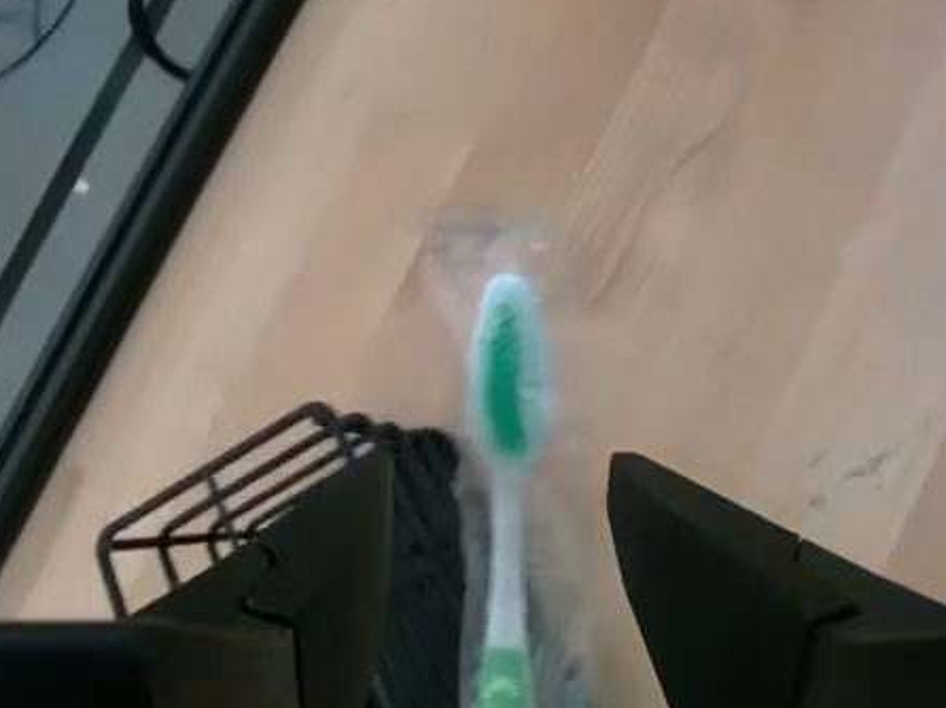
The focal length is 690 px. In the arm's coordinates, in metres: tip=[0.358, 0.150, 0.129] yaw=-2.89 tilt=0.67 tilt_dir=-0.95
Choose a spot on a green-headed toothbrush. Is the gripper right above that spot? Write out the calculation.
Green-headed toothbrush: pixel (503, 478)
Spot straight below the gripper: (573, 511)
Offset right in the image: about -0.024 m
Offset up in the image: about 0.011 m
Image right, in the arm's axes = (cos(yaw), sin(yaw)) = (cos(-2.89), sin(-2.89)) = (-0.969, -0.249)
Image up, in the arm's axes = (-sin(yaw), cos(yaw)) = (0.249, -0.969)
Move = offset right * image right + offset up * image up = -0.024 * (-0.969, -0.249) + 0.011 * (0.249, -0.969) = (0.026, -0.005) m
Target = tip + move = (0.358, 0.150) + (0.026, -0.005) = (0.384, 0.145) m
Length of the move = sqrt(0.026^2 + (-0.005)^2) = 0.026 m
Lined up (within 0.02 m)? 0.026 >= 0.02, so no
